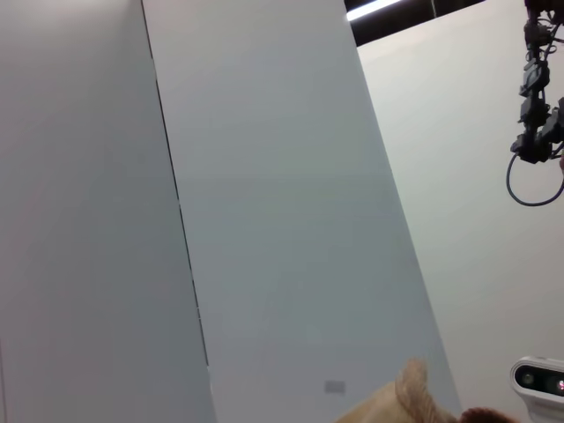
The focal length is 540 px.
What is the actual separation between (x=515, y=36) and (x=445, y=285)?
0.995 meters

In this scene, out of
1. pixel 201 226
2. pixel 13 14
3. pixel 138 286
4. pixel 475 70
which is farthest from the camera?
pixel 475 70

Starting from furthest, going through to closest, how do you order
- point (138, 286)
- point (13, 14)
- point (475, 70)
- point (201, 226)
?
point (475, 70) > point (201, 226) > point (138, 286) > point (13, 14)

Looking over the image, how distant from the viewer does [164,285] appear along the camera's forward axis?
857 millimetres

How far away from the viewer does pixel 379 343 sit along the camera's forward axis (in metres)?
0.954

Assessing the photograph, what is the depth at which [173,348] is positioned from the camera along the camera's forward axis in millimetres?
837

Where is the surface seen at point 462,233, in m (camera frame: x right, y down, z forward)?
(0.691, 0.075, 2.005)

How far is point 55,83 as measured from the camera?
0.726m

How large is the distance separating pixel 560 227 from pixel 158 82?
1.492 m

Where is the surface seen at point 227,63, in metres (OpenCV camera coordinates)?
(-0.091, -0.285, 1.018)

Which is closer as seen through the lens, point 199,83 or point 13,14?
point 13,14

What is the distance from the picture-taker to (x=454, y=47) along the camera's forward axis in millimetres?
2193

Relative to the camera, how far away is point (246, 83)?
1015 mm

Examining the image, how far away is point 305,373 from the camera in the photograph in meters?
0.925

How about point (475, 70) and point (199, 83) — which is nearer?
point (199, 83)

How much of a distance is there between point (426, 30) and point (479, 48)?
0.256 m

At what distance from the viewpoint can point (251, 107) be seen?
1008mm

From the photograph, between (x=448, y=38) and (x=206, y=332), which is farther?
(x=448, y=38)

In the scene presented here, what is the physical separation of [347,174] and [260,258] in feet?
0.762

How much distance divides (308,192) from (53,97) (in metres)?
0.466

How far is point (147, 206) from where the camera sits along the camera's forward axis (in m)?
0.865

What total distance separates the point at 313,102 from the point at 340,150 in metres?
0.106

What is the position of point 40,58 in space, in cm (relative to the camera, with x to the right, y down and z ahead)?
(-30.9, -20.4, 71.0)
